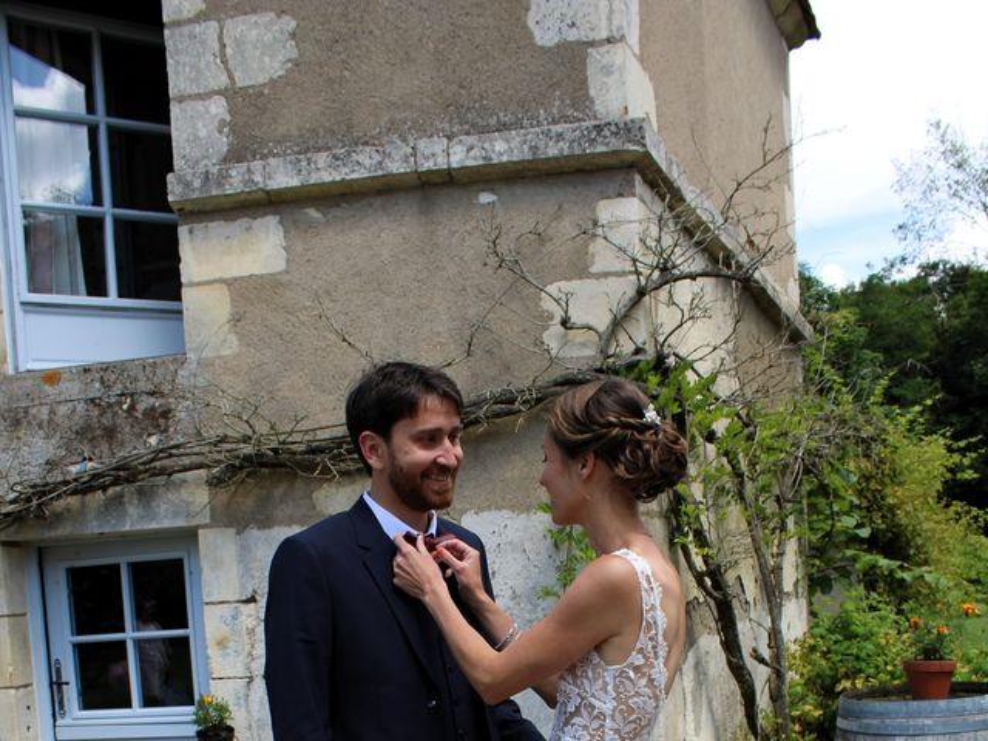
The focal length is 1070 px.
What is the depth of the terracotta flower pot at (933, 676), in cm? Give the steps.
Edges: (903, 667), (956, 667)
Real span ≈ 20.0 cm
Apparent span = 956 - 903 = 53 px
Distance from the camera = focal length * real span / apparent span = 1070 * 20.0 / 53 = 403.8 cm
